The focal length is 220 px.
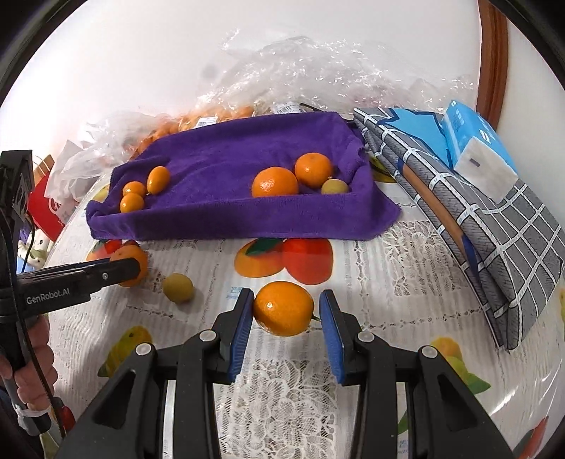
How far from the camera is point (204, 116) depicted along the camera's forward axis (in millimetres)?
364

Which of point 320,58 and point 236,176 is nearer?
point 236,176

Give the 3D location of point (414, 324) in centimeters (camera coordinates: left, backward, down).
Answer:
(-9.3, -13.0, 6.1)

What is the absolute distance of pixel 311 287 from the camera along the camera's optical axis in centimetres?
16.2

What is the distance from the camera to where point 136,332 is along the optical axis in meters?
0.146

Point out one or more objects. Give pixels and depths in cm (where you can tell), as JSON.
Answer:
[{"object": "folded grey checked cloth", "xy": [494, 226]}, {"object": "blue tissue pack", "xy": [476, 151]}, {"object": "fruit-printed tablecloth", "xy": [405, 282], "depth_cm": 15.2}, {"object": "smaller orange", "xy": [283, 308], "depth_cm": 10.5}]

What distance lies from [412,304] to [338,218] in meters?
0.091

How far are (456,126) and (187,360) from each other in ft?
1.139

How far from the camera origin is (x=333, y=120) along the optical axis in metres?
0.271

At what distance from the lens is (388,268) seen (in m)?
0.162

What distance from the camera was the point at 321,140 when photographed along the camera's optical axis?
281 millimetres

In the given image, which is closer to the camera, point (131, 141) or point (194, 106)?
point (131, 141)

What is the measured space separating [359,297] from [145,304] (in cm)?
18.5

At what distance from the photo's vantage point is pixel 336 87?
0.328m

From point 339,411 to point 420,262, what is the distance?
135 mm

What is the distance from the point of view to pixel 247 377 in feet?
0.402

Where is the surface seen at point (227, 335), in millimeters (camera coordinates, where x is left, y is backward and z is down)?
(23, -79, 38)

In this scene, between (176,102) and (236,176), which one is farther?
(176,102)
